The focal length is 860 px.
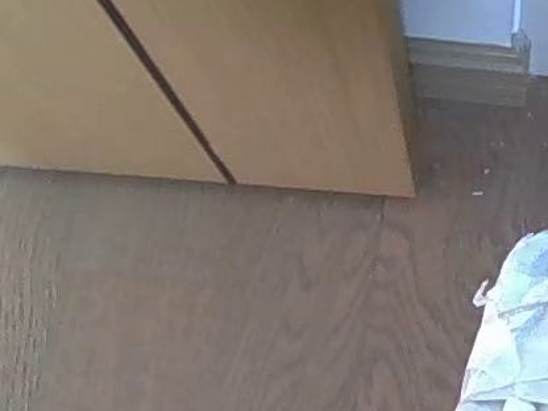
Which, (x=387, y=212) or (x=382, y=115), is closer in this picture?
(x=382, y=115)

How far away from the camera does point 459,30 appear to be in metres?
0.707

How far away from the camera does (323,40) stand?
52.0 cm

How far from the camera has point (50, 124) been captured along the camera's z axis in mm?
710

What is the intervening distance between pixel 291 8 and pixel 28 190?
1.297 feet

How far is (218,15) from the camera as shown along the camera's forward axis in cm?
51.9

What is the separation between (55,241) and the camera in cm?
79.3

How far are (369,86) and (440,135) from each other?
224mm

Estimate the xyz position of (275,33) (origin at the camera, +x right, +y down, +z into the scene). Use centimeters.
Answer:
(0.5, -9.9, 52.4)

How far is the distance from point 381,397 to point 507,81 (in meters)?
0.293

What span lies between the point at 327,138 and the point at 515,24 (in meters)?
0.194

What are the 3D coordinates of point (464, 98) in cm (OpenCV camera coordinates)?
(17.3, -9.8, 77.3)

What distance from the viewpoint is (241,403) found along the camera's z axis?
0.711m

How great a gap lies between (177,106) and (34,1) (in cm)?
12.5

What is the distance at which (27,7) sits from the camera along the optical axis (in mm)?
552

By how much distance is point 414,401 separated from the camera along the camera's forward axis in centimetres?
68.6

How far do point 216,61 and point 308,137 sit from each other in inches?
4.41

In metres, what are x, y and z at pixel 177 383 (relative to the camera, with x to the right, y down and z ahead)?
(-0.076, 0.147, 0.727)

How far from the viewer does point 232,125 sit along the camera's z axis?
2.163ft
